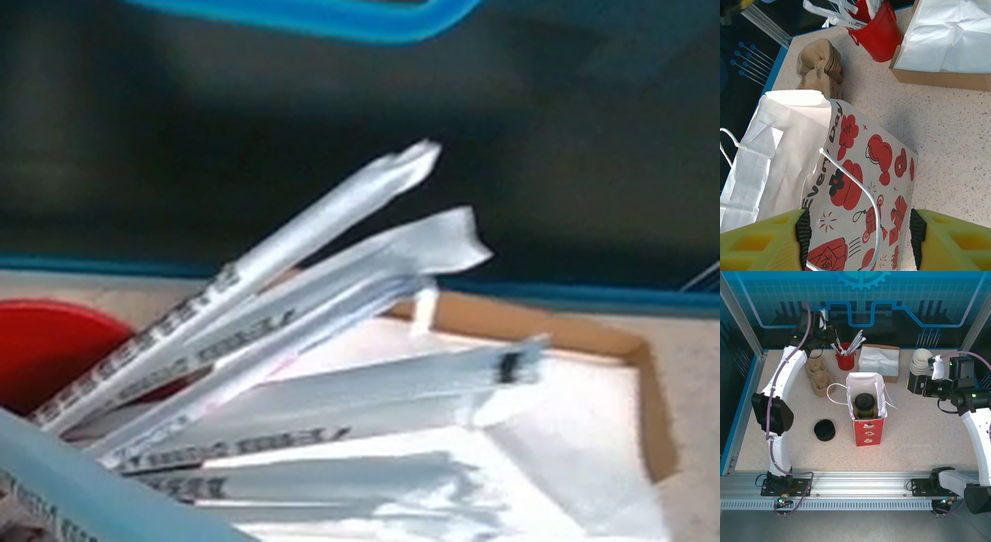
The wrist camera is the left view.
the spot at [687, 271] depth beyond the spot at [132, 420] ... 318 mm
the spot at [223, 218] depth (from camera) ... 462 mm
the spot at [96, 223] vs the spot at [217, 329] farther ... the spot at [96, 223]
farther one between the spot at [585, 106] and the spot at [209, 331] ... the spot at [585, 106]
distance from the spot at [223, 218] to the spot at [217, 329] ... 174 mm
